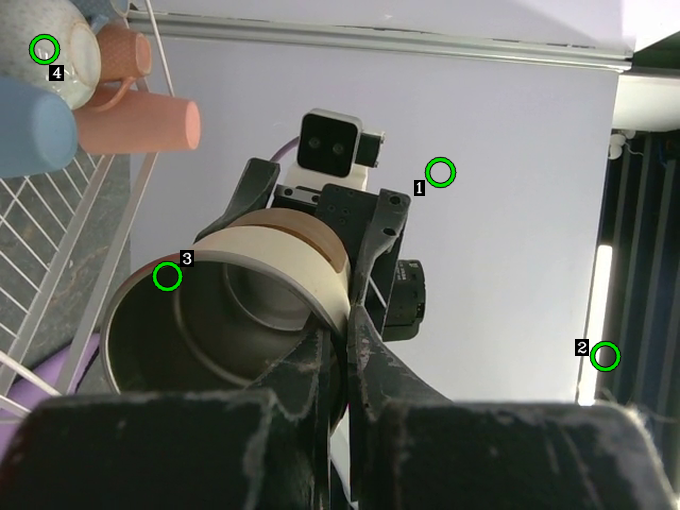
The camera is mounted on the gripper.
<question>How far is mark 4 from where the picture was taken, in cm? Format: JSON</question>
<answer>{"result_cm": 31.2}</answer>
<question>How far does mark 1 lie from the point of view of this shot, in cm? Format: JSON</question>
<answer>{"result_cm": 82.4}</answer>
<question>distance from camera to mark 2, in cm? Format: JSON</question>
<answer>{"result_cm": 212.0}</answer>
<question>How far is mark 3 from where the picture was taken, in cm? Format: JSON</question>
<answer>{"result_cm": 14.7}</answer>
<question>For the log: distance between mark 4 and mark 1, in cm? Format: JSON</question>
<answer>{"result_cm": 66.0}</answer>
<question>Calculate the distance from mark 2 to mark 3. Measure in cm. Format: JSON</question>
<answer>{"result_cm": 247.3}</answer>
